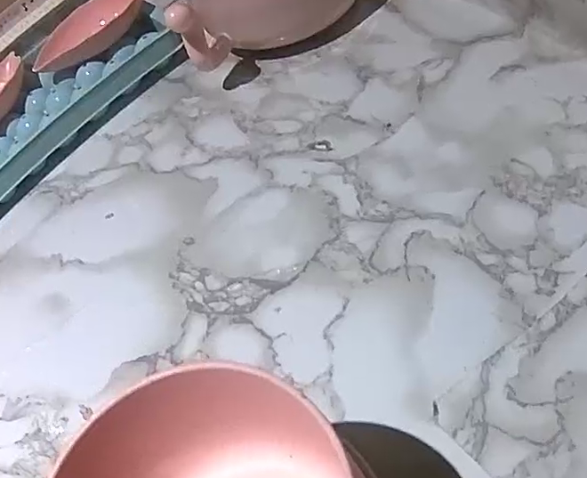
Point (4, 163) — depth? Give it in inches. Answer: Roughly 17.1 in.
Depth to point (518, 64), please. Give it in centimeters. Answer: Roughly 36.0 cm from the viewpoint.
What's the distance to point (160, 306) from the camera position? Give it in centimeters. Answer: Estimated at 34.2 cm.
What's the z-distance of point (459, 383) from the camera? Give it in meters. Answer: Close to 0.259 m.
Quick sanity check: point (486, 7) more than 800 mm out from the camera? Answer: No.
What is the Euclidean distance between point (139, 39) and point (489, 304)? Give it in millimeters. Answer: Just about 351 mm.
